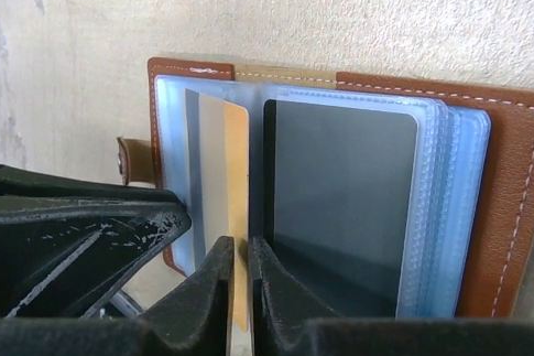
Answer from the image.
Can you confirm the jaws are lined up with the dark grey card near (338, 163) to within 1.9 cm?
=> No
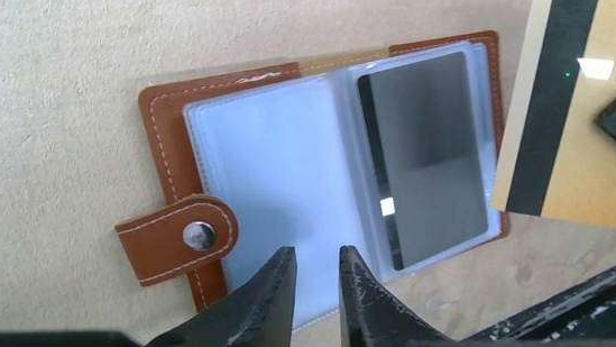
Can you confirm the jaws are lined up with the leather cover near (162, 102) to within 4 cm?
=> No
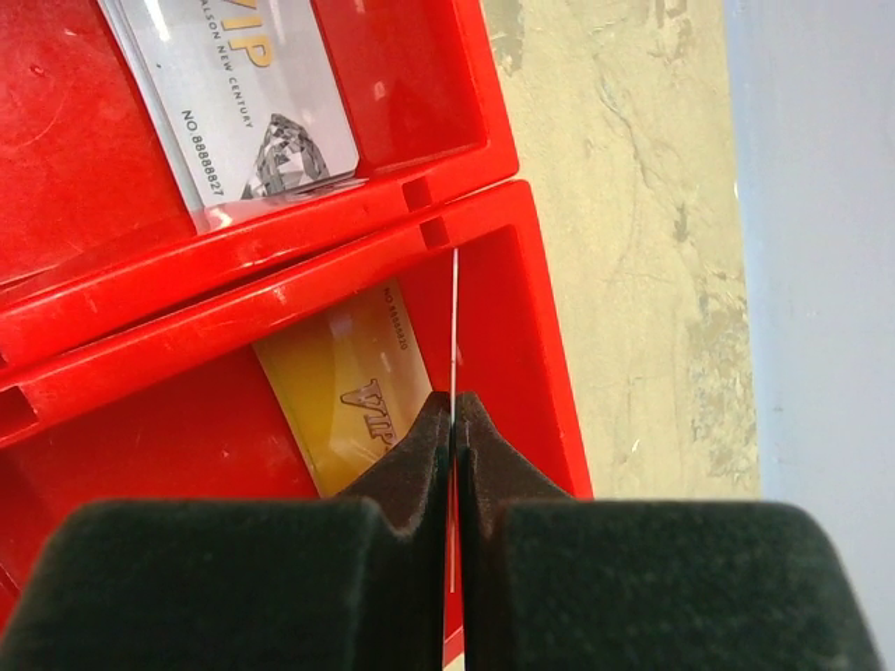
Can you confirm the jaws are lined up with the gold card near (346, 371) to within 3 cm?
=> No
